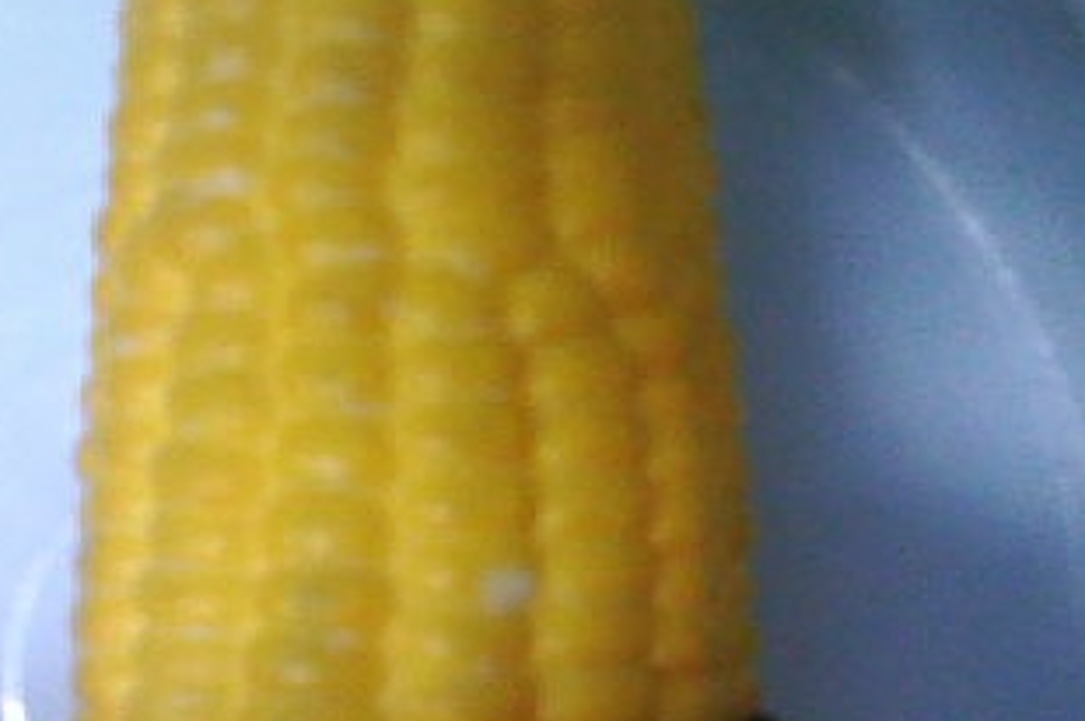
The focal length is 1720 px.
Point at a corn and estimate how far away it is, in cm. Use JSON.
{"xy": [414, 642], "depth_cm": 9.7}
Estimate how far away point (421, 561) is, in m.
0.098
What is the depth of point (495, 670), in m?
0.097
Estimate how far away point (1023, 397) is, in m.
0.148
